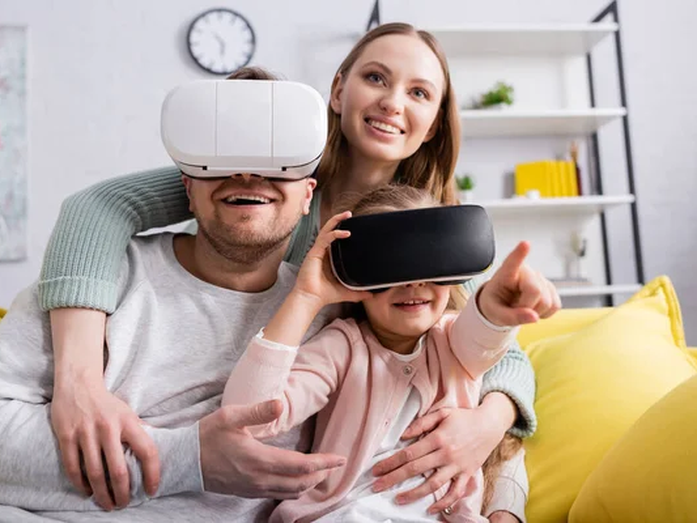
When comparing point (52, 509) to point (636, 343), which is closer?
point (52, 509)

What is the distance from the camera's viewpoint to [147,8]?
3.29 meters

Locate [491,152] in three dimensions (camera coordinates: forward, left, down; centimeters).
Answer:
(343, -68, -52)

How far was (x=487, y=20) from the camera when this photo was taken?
346 cm

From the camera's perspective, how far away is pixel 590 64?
343 cm

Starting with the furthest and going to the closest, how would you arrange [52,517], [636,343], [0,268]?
[0,268]
[636,343]
[52,517]

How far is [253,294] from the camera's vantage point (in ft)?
3.79

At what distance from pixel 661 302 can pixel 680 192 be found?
2.19 m

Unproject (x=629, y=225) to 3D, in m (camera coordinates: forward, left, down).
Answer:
(3.44, -1.34, -0.17)

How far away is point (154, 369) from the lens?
1.07 meters

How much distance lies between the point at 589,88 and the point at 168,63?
1.99m

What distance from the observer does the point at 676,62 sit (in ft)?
11.5

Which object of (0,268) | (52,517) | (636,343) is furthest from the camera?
(0,268)

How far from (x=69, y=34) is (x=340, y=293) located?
2.73m

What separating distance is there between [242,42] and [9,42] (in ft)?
3.32

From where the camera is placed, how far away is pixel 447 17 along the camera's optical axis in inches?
135

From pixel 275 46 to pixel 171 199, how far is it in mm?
2303

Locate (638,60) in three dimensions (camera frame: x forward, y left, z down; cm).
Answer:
(350, -141, -97)

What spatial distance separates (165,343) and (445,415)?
0.43 meters

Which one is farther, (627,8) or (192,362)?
(627,8)

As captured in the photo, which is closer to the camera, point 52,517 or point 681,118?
point 52,517

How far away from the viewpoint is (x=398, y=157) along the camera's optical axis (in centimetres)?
139

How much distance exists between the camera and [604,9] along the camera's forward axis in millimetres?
3287
